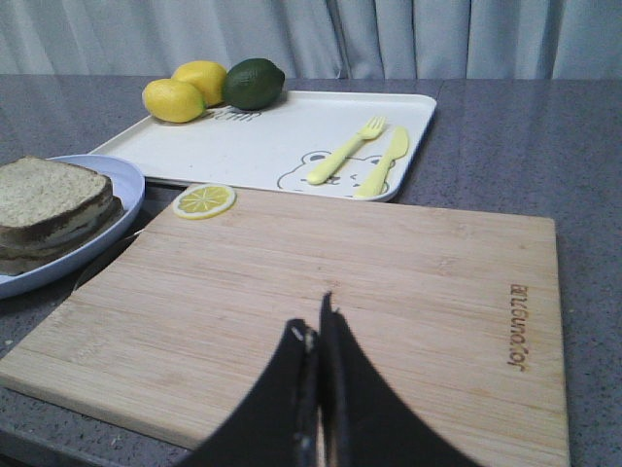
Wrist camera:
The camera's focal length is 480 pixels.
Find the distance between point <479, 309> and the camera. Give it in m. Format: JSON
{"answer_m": 0.301}
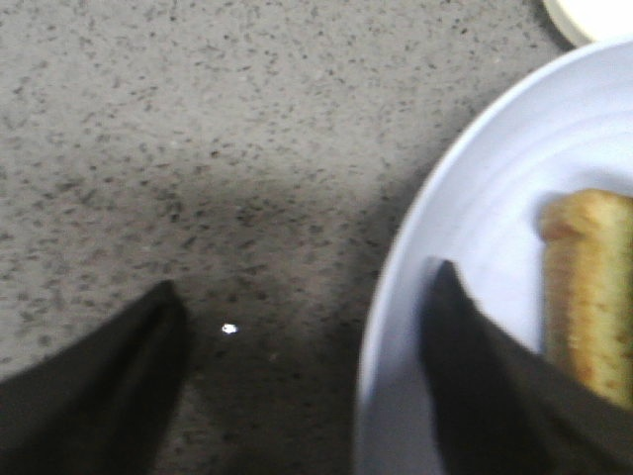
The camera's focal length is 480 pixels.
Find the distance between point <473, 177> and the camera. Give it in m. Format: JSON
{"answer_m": 0.132}
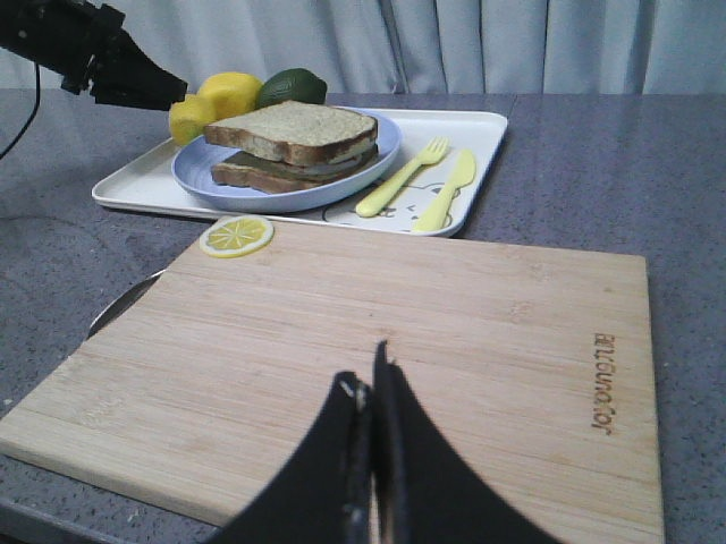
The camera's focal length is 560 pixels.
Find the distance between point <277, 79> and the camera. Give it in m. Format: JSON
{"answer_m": 0.648}
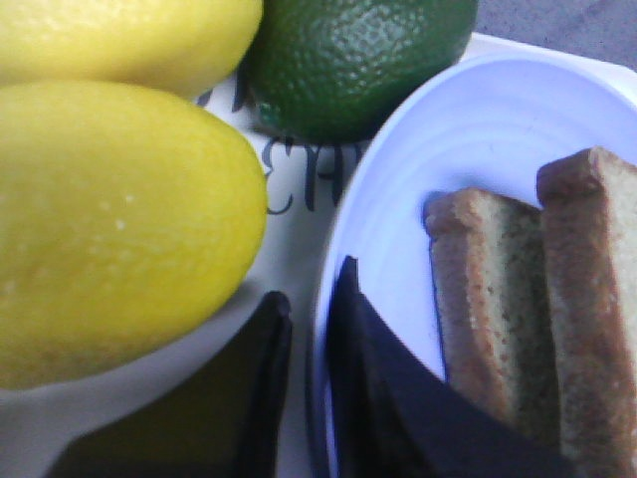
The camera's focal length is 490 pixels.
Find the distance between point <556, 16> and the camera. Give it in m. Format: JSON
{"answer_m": 0.331}
